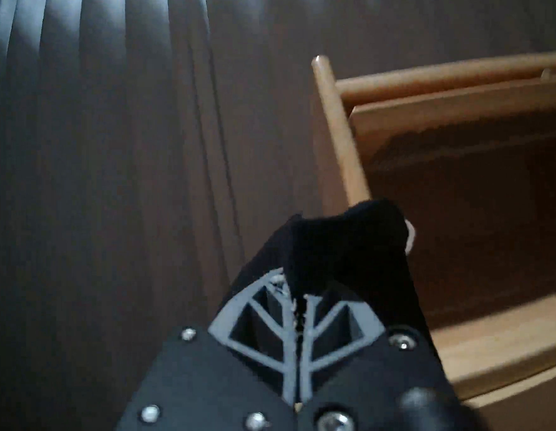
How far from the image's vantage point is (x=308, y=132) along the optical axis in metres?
1.098

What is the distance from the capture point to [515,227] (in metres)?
0.483

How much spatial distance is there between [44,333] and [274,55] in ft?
4.699

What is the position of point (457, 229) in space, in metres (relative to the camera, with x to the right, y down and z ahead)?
(0.307, 0.027, 0.495)

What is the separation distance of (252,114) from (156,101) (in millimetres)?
382

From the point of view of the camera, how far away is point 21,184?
46.73 inches

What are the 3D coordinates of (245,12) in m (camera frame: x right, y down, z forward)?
(-0.142, -0.816, 1.141)

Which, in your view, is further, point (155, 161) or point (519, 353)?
point (155, 161)

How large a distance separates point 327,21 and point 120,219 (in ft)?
3.629

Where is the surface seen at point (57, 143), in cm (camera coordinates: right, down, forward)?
(-90.4, -27.9, 117.4)

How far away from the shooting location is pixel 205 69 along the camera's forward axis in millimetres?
1135

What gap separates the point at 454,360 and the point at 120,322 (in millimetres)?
1203

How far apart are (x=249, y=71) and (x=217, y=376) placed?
1212 millimetres

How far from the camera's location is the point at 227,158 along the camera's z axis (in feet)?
3.656

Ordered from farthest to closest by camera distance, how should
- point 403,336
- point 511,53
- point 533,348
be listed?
point 511,53 → point 533,348 → point 403,336

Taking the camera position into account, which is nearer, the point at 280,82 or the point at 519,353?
the point at 519,353

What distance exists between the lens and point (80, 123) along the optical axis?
1169 mm

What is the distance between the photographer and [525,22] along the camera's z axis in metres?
0.994

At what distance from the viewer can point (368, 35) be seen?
3.602 ft

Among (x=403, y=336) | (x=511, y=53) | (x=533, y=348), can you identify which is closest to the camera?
(x=403, y=336)

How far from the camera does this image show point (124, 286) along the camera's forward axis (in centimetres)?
111.9

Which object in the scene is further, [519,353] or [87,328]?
[87,328]

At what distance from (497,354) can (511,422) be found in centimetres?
4.3
